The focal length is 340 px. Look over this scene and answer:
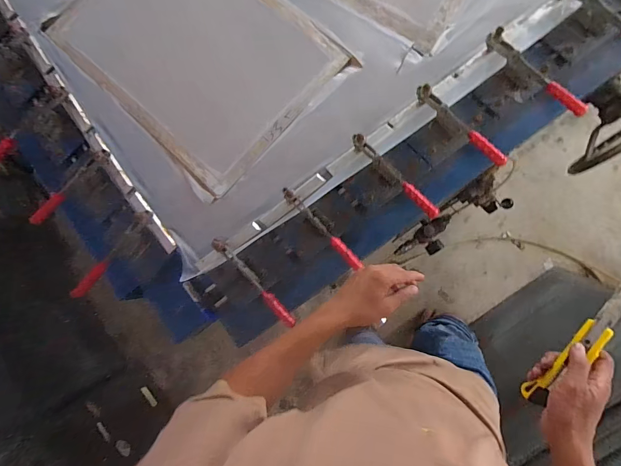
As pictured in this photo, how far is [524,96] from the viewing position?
0.666 metres

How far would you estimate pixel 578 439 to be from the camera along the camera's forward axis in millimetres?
387

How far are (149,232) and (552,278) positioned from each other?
1413mm

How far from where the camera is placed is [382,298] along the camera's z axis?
461mm

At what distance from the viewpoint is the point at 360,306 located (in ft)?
1.504

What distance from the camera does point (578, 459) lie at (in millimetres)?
379

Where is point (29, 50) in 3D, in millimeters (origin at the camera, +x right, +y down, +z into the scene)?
(-647, -418, 808)

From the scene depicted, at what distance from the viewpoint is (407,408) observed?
372mm

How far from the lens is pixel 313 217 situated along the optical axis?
646 millimetres

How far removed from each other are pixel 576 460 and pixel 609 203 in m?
1.327

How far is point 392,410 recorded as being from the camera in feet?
1.167

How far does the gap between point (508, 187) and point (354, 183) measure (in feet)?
3.278

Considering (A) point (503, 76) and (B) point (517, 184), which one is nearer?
(A) point (503, 76)

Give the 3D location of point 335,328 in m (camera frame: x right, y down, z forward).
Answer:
(0.035, 0.132, 0.455)

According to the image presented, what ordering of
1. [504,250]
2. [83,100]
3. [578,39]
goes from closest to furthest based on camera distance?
[578,39] < [83,100] < [504,250]

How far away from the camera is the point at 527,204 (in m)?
1.373

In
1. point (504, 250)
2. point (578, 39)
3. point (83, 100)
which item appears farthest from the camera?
point (504, 250)

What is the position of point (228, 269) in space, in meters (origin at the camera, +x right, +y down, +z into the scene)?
(-0.165, 0.076, 0.679)

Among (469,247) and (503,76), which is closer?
(503,76)

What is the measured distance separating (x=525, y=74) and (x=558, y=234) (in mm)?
964

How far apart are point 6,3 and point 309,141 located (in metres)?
0.809

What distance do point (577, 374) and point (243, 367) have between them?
431mm

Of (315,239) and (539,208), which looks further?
(539,208)
